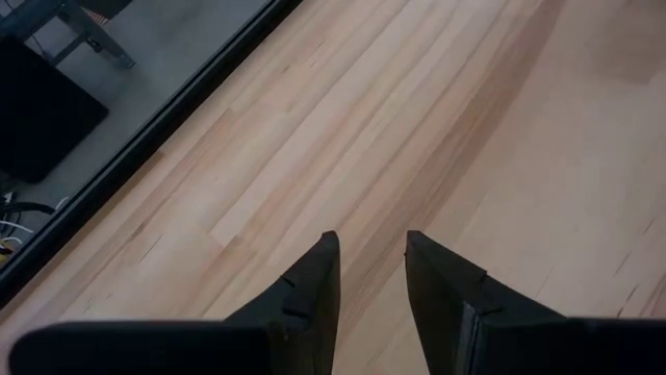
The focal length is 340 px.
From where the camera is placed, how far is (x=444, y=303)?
0.239 ft

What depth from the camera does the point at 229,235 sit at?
0.861 feet

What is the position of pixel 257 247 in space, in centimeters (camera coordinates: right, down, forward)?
(-5.7, 4.2, 24.9)

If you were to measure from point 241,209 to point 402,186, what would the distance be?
12.8 cm

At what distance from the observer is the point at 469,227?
208 mm

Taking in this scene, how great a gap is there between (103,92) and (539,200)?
2.717m

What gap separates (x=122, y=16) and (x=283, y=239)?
3.410m

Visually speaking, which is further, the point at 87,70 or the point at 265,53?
the point at 87,70

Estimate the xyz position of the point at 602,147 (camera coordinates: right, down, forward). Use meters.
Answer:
(0.165, -0.027, 0.206)

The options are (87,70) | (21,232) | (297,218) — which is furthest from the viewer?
(87,70)

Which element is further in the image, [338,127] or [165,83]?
[165,83]

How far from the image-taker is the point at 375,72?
0.985 ft

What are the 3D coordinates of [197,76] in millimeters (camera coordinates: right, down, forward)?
(-147, -121, 357)

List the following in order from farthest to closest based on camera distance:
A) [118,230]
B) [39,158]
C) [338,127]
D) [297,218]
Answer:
[39,158], [118,230], [338,127], [297,218]

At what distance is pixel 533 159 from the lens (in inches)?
8.49

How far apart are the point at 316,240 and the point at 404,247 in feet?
0.200

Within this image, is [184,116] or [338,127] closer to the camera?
[338,127]

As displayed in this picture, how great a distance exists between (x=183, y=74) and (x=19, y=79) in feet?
2.554

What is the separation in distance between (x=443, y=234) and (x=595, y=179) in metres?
0.094

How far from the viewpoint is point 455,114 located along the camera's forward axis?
0.252 meters

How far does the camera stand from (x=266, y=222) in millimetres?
257

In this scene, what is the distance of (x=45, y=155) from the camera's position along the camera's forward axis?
1832mm

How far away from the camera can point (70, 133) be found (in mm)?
1920
